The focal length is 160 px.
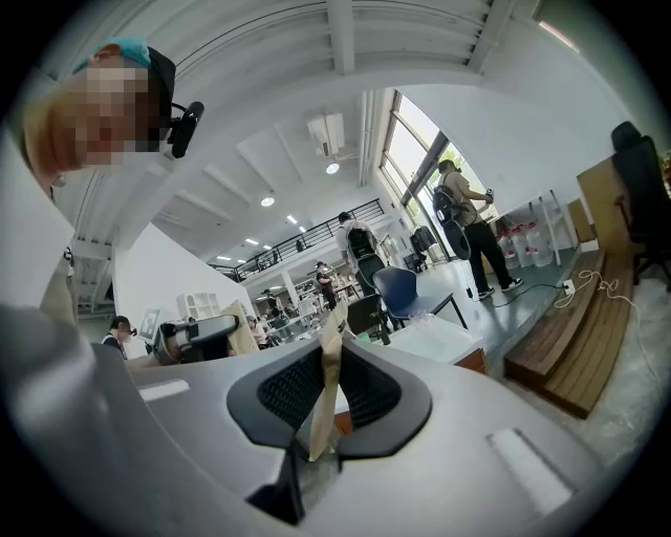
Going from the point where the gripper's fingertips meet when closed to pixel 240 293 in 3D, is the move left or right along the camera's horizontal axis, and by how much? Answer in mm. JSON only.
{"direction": "left", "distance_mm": 3151}

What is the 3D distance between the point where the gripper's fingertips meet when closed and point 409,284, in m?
1.46

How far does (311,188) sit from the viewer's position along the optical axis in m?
6.86

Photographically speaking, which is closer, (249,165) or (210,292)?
(210,292)

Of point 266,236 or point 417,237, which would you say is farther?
point 266,236

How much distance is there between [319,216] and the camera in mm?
6971

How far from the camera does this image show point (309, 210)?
23.246 ft

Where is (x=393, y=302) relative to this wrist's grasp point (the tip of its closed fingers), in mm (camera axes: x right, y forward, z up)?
(487, 1173, -276)

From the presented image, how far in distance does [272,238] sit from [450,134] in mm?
8297

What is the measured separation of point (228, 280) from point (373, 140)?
6426mm

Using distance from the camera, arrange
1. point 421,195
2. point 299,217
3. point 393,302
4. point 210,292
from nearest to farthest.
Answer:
point 393,302 → point 210,292 → point 421,195 → point 299,217

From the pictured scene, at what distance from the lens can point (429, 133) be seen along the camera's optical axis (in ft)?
8.60

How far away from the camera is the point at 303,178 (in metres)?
6.36

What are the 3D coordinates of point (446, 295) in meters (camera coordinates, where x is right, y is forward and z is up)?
(0.829, 1.057, -0.240)

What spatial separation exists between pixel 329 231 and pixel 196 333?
6.65 m

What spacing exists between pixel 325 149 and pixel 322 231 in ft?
11.25

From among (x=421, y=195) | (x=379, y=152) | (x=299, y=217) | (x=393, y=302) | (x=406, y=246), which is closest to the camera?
(x=393, y=302)

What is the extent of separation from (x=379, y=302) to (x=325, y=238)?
18.609 feet

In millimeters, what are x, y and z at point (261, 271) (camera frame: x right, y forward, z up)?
(-3404, 6788, -339)

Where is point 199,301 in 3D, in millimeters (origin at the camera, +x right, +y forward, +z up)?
(-3094, 2882, -857)

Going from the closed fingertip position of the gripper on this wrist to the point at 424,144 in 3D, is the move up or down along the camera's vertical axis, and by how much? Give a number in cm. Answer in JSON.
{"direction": "up", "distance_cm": 284.6}

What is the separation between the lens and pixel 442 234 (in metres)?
3.91

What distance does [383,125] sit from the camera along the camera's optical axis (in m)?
3.65

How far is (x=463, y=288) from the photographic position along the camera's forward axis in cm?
196.8

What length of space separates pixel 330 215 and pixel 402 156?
12.365ft

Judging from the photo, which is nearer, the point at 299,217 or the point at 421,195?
the point at 421,195

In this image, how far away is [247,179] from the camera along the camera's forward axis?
5.33 meters
